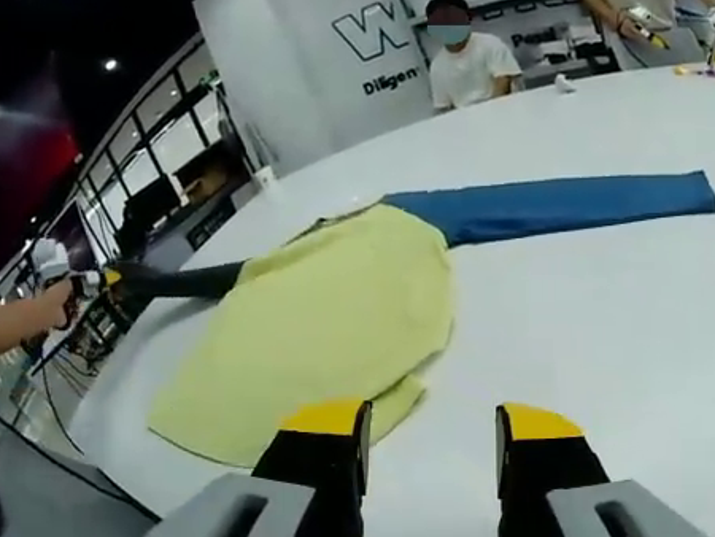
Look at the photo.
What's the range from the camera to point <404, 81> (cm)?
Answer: 247.4 centimetres
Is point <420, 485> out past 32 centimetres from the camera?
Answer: no
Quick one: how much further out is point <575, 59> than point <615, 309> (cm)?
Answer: 133.3 centimetres
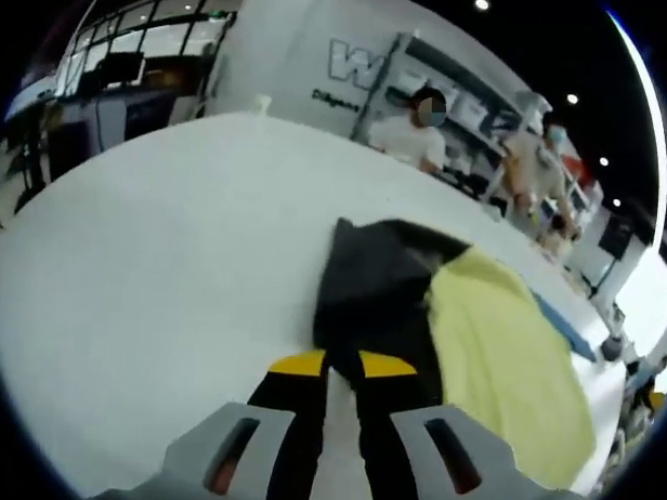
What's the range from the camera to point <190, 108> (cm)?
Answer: 168.5 centimetres
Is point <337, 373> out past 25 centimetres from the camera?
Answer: no
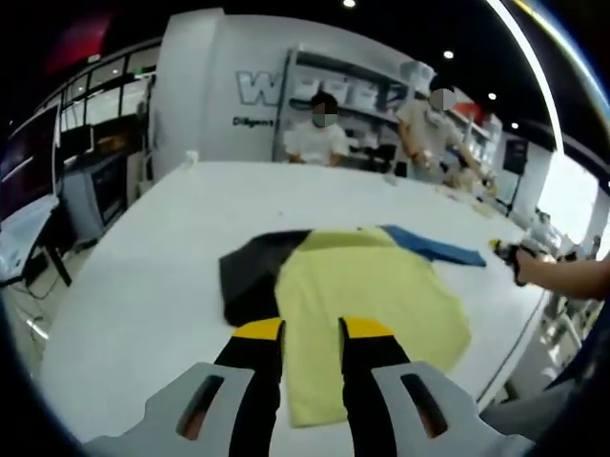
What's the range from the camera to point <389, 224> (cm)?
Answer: 60.0 centimetres
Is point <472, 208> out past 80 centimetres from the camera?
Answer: yes
